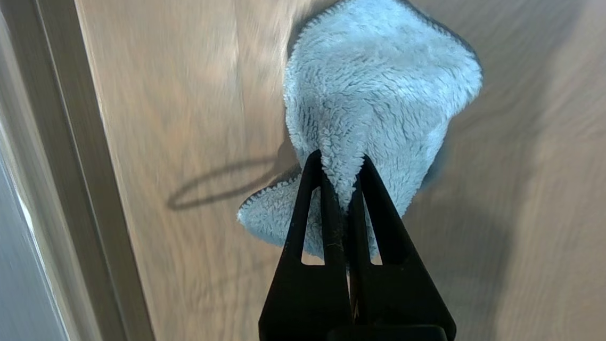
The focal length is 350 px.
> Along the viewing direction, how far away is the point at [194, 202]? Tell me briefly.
Around 28.7cm.
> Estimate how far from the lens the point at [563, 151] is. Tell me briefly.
23.6cm from the camera.
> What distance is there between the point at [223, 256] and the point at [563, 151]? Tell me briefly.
About 27.2cm apart.
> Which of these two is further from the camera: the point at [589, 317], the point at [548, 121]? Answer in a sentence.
The point at [589, 317] is farther.
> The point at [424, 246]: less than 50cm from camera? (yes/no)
yes
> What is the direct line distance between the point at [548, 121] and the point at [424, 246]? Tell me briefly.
Looks like 12.4cm.
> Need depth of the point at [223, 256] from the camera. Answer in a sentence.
I'd say 30.3cm.
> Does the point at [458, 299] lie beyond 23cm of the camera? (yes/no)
yes
